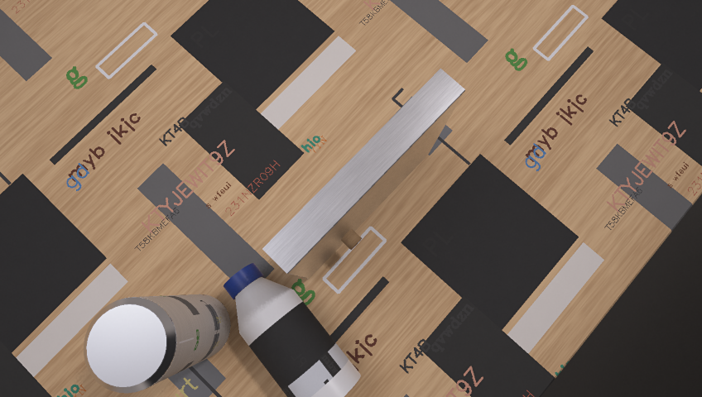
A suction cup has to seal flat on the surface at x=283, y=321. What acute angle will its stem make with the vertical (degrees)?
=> 20 deg.
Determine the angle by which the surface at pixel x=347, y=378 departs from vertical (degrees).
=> 43 deg.
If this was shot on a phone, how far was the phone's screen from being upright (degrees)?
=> 79 deg.
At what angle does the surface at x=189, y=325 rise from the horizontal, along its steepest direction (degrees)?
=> 90 deg.
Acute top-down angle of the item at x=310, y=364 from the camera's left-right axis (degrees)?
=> 50 deg.
